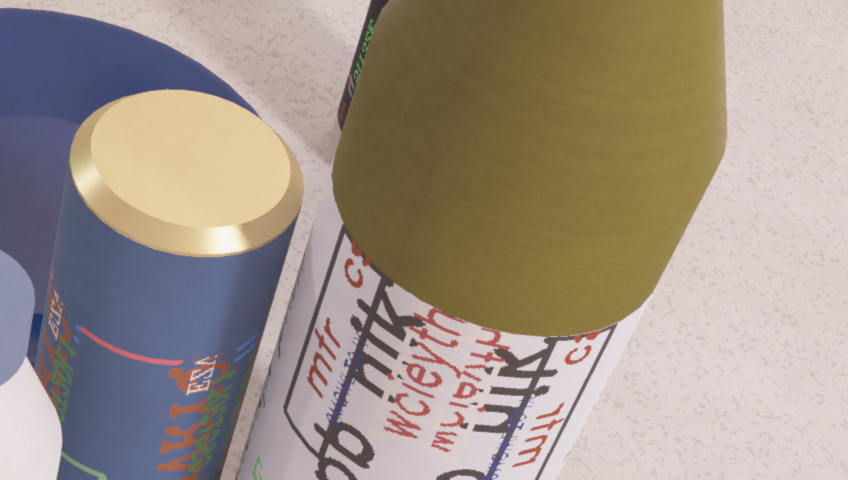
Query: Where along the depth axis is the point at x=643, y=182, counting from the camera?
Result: Approximately 32.0 centimetres
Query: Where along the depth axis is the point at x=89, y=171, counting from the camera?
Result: Approximately 36.7 centimetres
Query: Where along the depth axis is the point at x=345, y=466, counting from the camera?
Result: Approximately 38.1 centimetres
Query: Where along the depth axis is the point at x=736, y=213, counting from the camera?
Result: Approximately 63.4 centimetres
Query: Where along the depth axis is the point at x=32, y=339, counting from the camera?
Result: Approximately 48.3 centimetres
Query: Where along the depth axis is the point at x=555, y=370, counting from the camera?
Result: Approximately 35.3 centimetres
